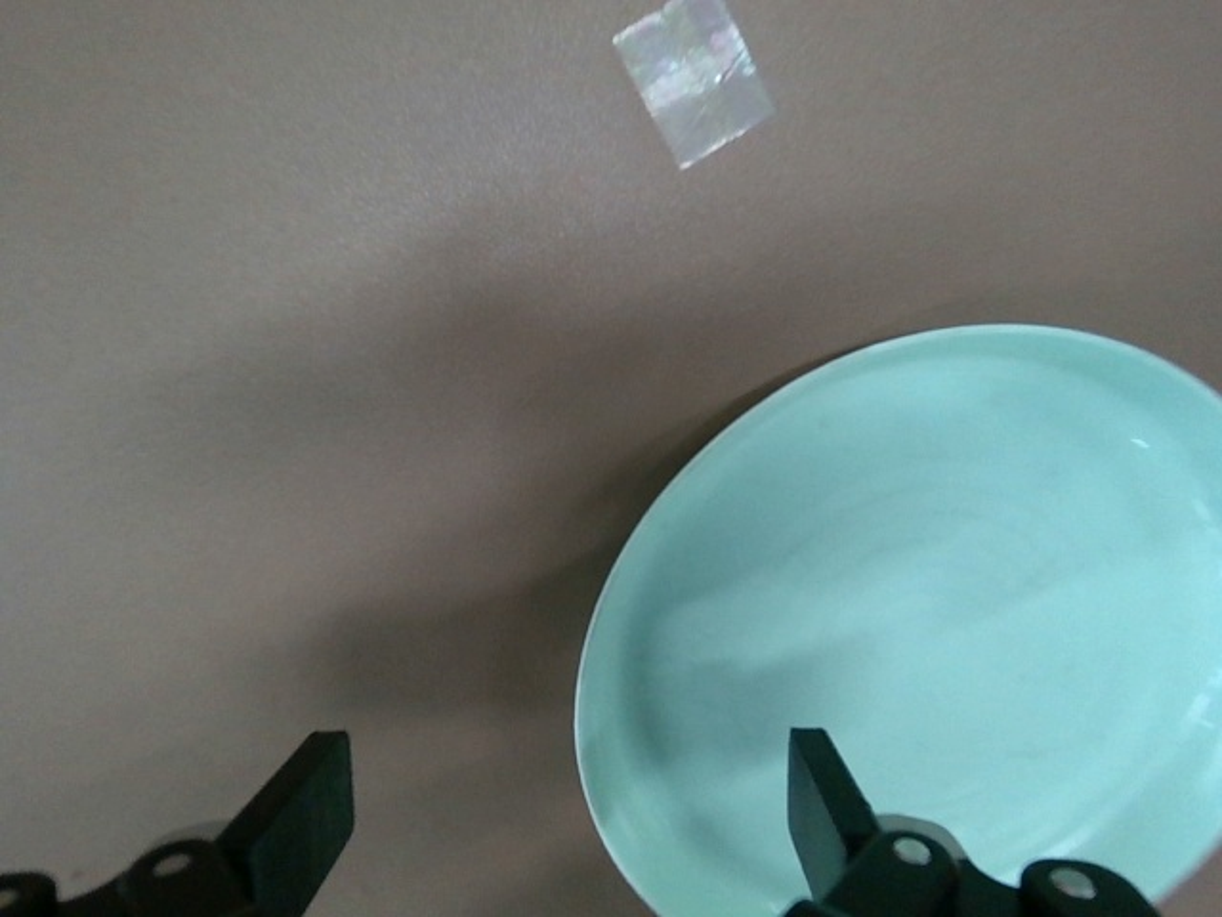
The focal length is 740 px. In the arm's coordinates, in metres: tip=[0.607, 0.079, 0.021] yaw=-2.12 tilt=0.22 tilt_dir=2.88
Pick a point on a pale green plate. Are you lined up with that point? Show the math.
Pale green plate: at (944, 554)
Spot straight below the gripper: (570, 712)
Error right in the image ≈ 0.096 m
Error up in the image ≈ 0.029 m
Image right, in the arm's axes = (cos(yaw), sin(yaw)) = (cos(-2.12), sin(-2.12)) = (-0.522, -0.853)
Image up, in the arm's axes = (-sin(yaw), cos(yaw)) = (0.853, -0.522)
Move = error right × image right + error up × image up = 0.096 × (-0.522, -0.853) + 0.029 × (0.853, -0.522) = (-0.025, -0.097) m
New position = tip + move = (0.607, 0.079) + (-0.025, -0.097) = (0.582, -0.018) m
Distance to move = √((-0.025)² + (-0.097)²) = 0.100 m
Lined up (within 0.02 m)? 0.100 ≥ 0.02, so no
